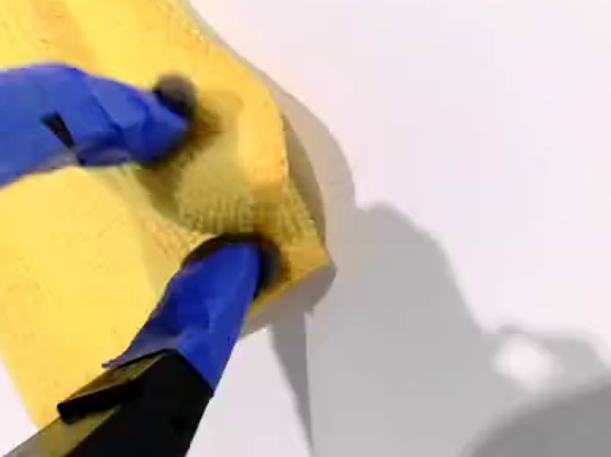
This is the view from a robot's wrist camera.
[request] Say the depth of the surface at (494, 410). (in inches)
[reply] 5.6in.
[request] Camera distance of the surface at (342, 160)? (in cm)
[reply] 14.9cm.
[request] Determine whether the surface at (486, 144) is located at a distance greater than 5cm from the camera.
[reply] Yes.
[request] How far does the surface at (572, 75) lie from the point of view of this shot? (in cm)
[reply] 11.8cm.
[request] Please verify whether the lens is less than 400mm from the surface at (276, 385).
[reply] Yes.
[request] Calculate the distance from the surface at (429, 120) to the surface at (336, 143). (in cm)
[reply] 2.2cm.
